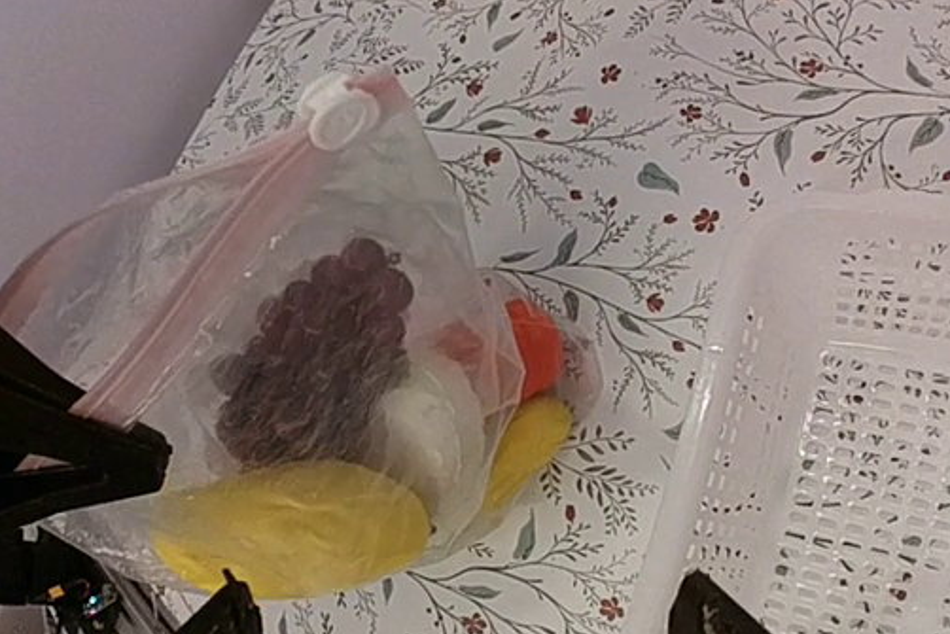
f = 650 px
lateral correction for the basket near <862, 489>: right
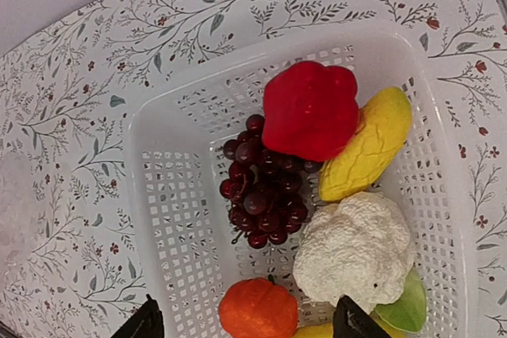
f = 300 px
lateral correction for the pepper near <309, 105>: right
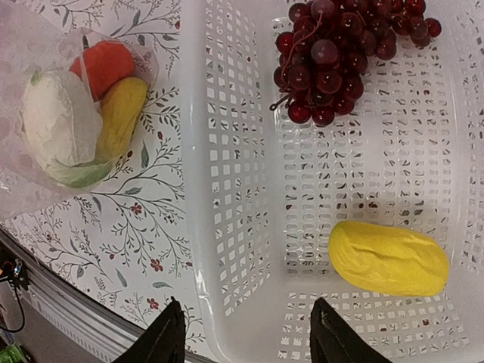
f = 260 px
lateral correction for the basket near <271, 181>: right
